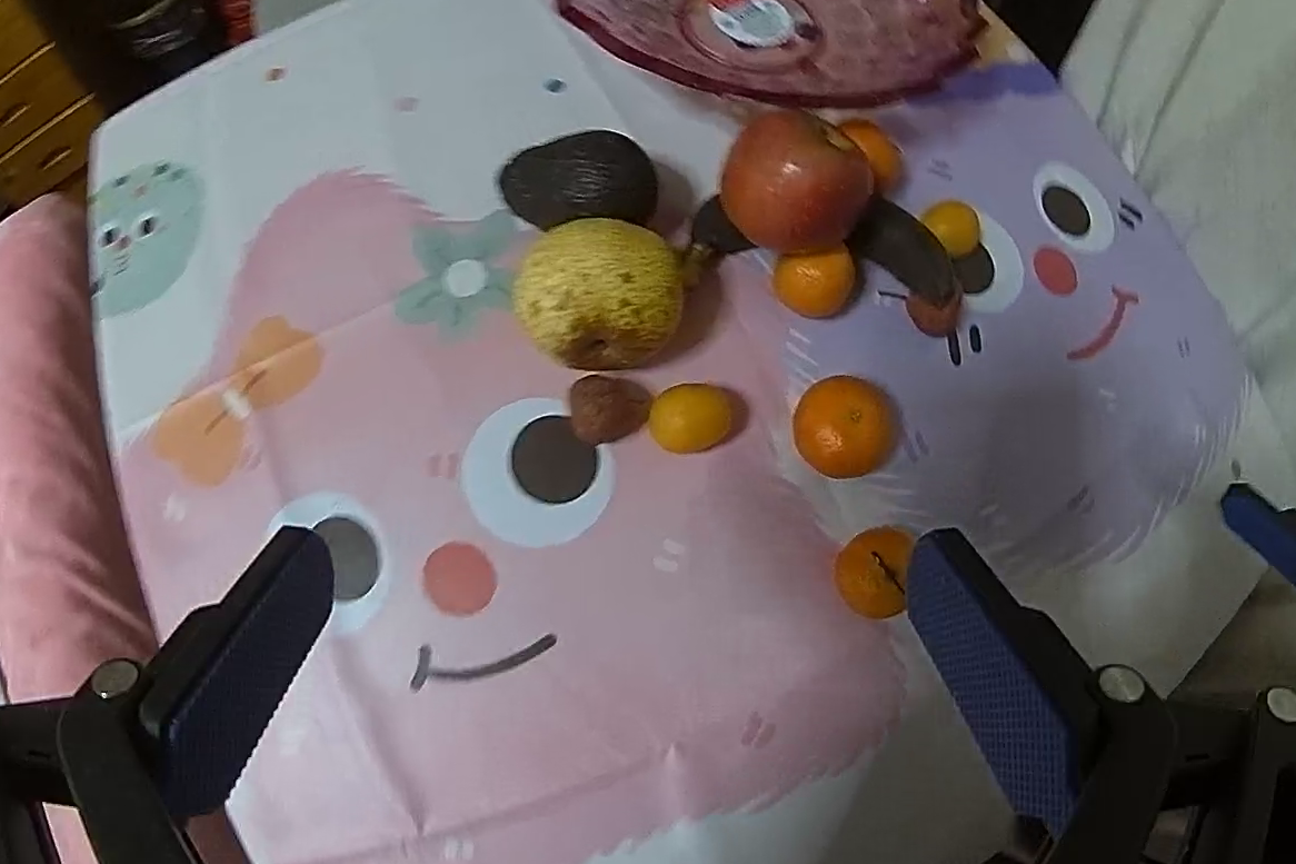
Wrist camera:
Q: which way does the dark avocado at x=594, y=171 move in the image to get to the smaller orange at x=871, y=563, up or down?
A: down
Q: I'm curious, is the big red apple wider than 3 inches?
A: no
Q: To head to the smaller orange at x=871, y=563, should the big red apple move down or up in the image?
A: down
Q: In the photo, is the dark avocado right or left of the smaller orange at x=871, y=563?
A: left
Q: Toward the big red apple: must the dark avocado shift left or right in the frame?
A: right
